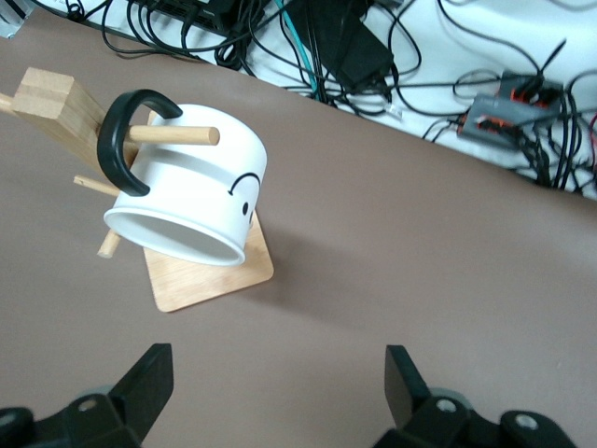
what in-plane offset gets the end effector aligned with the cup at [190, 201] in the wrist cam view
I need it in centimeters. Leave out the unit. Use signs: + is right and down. (-5.6, -7.3)
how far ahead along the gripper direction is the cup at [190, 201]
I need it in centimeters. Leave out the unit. 5.8
